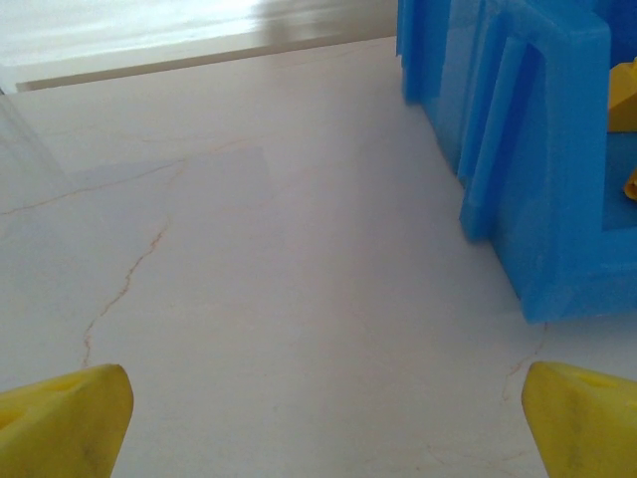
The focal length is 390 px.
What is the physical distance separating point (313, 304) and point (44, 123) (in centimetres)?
31.2

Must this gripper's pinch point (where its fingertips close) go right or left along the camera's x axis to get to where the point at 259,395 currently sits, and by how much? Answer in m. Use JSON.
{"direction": "left", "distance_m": 0.026}

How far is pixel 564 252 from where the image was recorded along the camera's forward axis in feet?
0.40

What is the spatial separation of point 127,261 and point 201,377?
0.294 ft

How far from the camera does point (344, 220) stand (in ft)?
0.73

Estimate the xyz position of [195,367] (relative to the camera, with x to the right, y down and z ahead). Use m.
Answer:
(-0.054, 0.057, 0.172)

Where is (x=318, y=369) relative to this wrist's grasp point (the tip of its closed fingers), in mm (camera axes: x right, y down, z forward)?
(-2, 21, 71)

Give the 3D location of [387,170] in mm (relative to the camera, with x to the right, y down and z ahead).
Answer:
(43, -42, 246)

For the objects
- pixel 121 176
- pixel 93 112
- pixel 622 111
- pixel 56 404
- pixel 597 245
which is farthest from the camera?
pixel 93 112

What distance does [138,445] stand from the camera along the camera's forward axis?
15.3 centimetres

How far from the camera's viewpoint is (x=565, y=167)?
0.366 ft

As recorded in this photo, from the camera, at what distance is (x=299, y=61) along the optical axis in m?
0.37

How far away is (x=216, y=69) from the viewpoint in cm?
37.4

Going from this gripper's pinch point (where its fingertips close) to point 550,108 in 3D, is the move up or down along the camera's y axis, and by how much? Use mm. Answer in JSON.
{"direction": "up", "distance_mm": 73}

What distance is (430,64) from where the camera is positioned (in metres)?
0.24

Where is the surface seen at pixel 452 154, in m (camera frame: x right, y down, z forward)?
(0.078, -0.049, 0.230)

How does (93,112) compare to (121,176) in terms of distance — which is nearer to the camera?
(121,176)

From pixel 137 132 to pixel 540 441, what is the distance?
0.33 m

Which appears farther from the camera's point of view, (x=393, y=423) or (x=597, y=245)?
(x=393, y=423)

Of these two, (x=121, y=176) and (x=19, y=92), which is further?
(x=19, y=92)

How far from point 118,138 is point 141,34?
151mm

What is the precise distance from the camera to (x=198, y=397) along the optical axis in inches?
6.41

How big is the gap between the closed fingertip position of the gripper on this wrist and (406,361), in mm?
79

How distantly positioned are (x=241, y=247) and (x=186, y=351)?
6.3cm

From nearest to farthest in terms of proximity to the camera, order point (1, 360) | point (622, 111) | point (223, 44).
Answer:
point (1, 360) → point (622, 111) → point (223, 44)

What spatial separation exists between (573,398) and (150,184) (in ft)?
0.85

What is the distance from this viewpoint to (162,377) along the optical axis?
171 millimetres
